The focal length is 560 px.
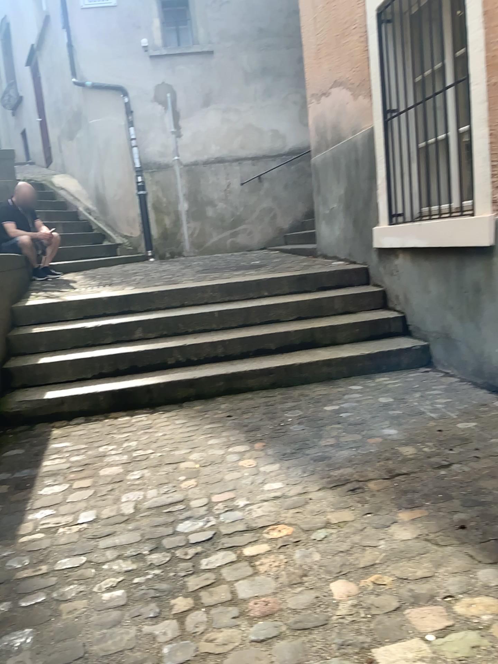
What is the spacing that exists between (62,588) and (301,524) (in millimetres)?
749

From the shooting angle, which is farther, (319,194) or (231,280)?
(319,194)

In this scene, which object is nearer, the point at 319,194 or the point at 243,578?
the point at 243,578

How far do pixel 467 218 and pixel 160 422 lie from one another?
194cm

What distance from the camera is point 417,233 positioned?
3318mm

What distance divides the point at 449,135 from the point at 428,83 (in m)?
0.51

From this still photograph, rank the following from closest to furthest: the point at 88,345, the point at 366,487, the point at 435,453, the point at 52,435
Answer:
the point at 366,487 < the point at 435,453 < the point at 52,435 < the point at 88,345

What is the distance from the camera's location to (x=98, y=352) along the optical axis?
12.0 feet

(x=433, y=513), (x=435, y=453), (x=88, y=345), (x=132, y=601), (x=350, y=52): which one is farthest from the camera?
(x=350, y=52)

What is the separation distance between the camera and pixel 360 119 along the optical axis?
4156mm

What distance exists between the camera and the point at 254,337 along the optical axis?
12.5ft

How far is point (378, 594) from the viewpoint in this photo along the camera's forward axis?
1.42m

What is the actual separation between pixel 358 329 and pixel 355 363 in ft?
1.04

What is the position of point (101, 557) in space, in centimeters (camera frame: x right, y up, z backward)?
(-46, -73, -173)

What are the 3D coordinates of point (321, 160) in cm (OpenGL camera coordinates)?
(62, 137, -464)

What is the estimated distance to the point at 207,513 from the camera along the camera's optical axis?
6.42ft

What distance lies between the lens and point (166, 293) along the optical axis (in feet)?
13.9

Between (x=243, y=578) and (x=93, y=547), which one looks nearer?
(x=243, y=578)

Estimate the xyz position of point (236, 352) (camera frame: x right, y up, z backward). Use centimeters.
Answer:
(-8, -19, -367)

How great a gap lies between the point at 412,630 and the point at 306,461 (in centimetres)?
104

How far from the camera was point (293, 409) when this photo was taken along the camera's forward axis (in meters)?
2.98

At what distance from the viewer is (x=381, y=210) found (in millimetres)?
4020

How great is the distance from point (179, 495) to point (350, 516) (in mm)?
667
